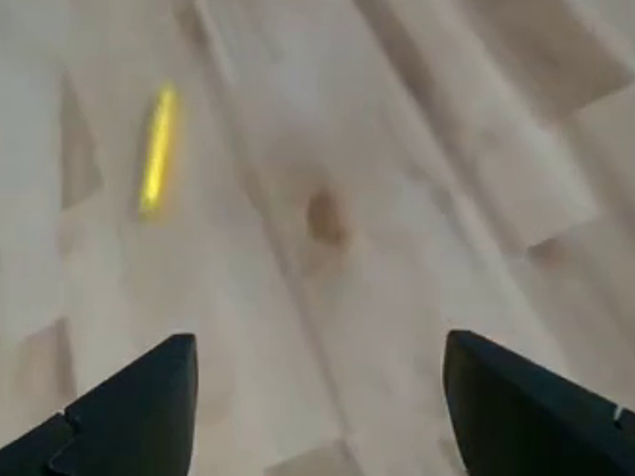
1. Camera view: the yellow marker left or right of the gripper?
left
2. Determine the axial distance between the fingertips and the yellow marker.
27.6 centimeters
3. Compute the up-down displacement of the yellow marker from the gripper's pointing axis in the tool frame.
0.1 centimeters up
